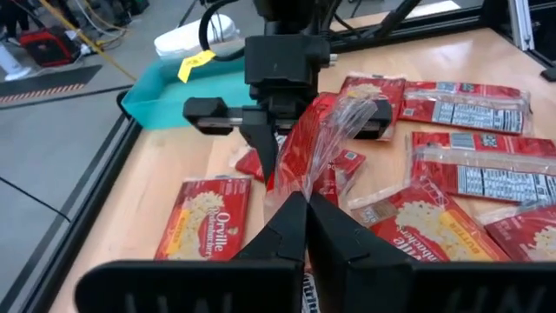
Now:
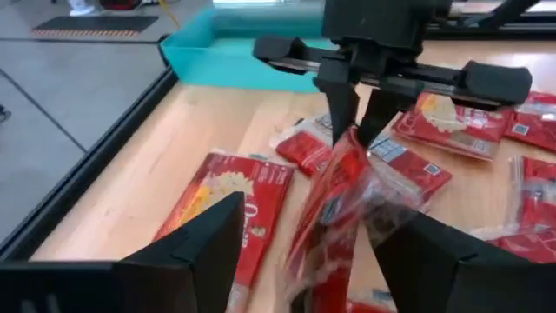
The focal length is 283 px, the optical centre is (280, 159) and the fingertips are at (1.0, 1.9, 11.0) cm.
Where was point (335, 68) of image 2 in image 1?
[256, 116]
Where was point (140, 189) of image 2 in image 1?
[132, 224]
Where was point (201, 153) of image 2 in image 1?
[177, 184]
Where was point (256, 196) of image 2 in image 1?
[226, 205]
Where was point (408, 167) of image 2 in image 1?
[333, 157]
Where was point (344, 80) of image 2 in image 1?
[265, 122]
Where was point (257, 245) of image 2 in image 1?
[234, 240]
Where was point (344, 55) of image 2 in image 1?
[262, 105]
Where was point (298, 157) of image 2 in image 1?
[253, 169]
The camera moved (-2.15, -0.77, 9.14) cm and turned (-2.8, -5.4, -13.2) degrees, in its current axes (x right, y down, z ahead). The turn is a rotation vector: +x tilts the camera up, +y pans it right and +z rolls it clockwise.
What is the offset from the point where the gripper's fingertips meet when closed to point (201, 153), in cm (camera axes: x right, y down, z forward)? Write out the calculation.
Match in image 1: (177, 184)
Lens distortion: small
Without the rotation = (177, 184) rotated by (2.8, 5.4, 13.2) degrees = (205, 149)
Shift in x = 205 − 201 = 4 px, too small to triangulate
Depth by eye ≈ 34.7 cm
Right of the camera = (x − centre x) × depth / focal length = (201 − 280) × 34.7 / 283 = -9.7 cm
Down from the camera = (y − centre y) × depth / focal length = (153 − 159) × 34.7 / 283 = -0.7 cm
From the fingertips = (right, down, depth) − fingertips = (-9.7, -0.7, 34.7) − (1.0, 1.9, 11.0) = (-10.7, -2.6, 23.7) cm
Would the fingertips close on that exact spot? no
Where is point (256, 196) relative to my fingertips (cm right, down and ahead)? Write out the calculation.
Match in image 1: (226, 205)
Lens distortion: small, but the point shifts too little to triangulate reliably
Depth by eye ≈ 28.3 cm
Right of the camera = (x − centre x) × depth / focal length = (256 − 280) × 28.3 / 283 = -2.4 cm
Down from the camera = (y − centre y) × depth / focal length = (196 − 159) × 28.3 / 283 = 3.7 cm
From the fingertips = (right, down, depth) − fingertips = (-2.4, 3.7, 28.3) − (1.0, 1.9, 11.0) = (-3.4, 1.8, 17.3) cm
Would the fingertips close on that exact spot? no
